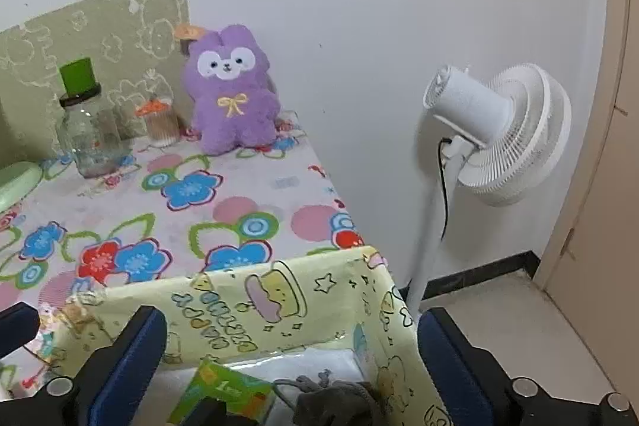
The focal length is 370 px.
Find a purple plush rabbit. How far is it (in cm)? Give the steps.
Pixel: (226, 68)
Edge pixels: (191, 97), (268, 81)
Size in pixels = sqrt((268 - 191)**2 + (97 - 81)**2) = 79 px
Actual size ~ 12.2 cm
Depth = focal length * actual size / size in pixels = 370 * 12.2 / 79 = 57.1 cm
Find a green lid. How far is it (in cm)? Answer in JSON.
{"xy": [78, 73], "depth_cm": 44.3}
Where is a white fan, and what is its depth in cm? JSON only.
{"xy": [509, 127], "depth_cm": 54.7}
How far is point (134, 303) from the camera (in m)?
0.201
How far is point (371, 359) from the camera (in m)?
0.207
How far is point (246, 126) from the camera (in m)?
0.530
